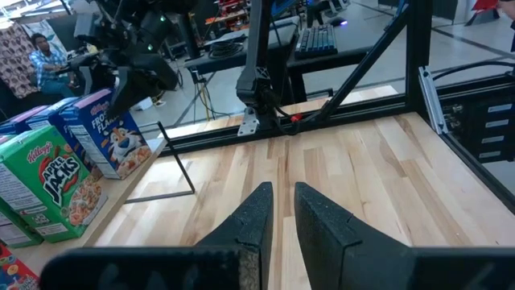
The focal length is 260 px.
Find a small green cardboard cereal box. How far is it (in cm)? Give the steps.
Position in the image: (51, 192)
Opposite edges: (10, 139), (82, 234)
Apparent span = √((82 − 10)² + (234 − 139)²) = 119 px
True span ≈ 12.9 cm
Depth = focal length × true span / apparent span = 260 × 12.9 / 119 = 28.2 cm
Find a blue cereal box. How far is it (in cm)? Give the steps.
Position in the image: (109, 137)
Opposite edges: (83, 98), (134, 169)
Apparent span = √((134 − 83)² + (169 − 98)²) = 87 px
True span ≈ 12.5 cm
Depth = focal length × true span / apparent span = 260 × 12.5 / 87 = 37.4 cm
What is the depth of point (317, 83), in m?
2.673
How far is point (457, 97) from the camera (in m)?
0.590
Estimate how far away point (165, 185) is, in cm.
62.8
